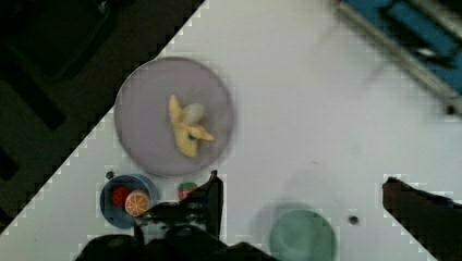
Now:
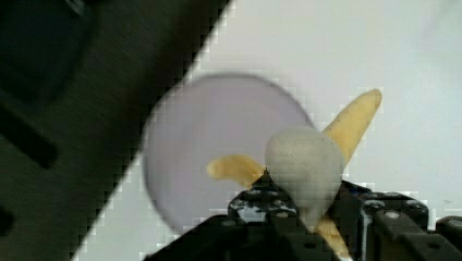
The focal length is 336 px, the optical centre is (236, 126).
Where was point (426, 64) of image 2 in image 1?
[418, 132]
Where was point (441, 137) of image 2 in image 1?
[419, 178]
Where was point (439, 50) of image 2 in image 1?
[427, 125]
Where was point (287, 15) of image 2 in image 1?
[338, 89]
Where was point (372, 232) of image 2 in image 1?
on the gripper
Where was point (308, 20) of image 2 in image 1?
[351, 94]
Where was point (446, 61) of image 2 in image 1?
[430, 132]
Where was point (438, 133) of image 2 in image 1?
[417, 175]
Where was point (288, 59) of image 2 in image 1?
[334, 116]
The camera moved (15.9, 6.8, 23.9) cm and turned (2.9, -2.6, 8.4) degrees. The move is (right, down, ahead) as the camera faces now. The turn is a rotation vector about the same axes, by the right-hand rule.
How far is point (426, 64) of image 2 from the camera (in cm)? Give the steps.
In image 1: (418, 132)
Lens distortion: small
With the camera's turn undone = (418, 132) rotated by (-2.9, 2.6, -8.4) degrees = (438, 121)
Parallax in y = 121 − 64 = 57 px
Pixels from centre = 121 − 126 = -5 px
Depth = (focal length × move down − pixels from centre × move ahead) ÷ parallax = (336 × 6.8 − (-5) × 23.9) ÷ 57 = (2284.8 − (-119.5)) ÷ 57 = 2404.3 ÷ 57 = 42.2 cm
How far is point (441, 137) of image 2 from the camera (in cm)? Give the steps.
In image 1: (419, 178)
Lens distortion: small
With the camera's turn undone = (419, 178) rotated by (-2.9, 2.6, -8.4) degrees = (448, 168)
Parallax in y = 168 − 137 = 31 px
Pixels from centre = 168 − 126 = 42 px
Depth = (focal length × move down − pixels from centre × move ahead) ÷ parallax = (336 × 6.8 − 42 × 23.9) ÷ 31 = (2284.8 − 1003.8) ÷ 31 = 1281 ÷ 31 = 41.3 cm
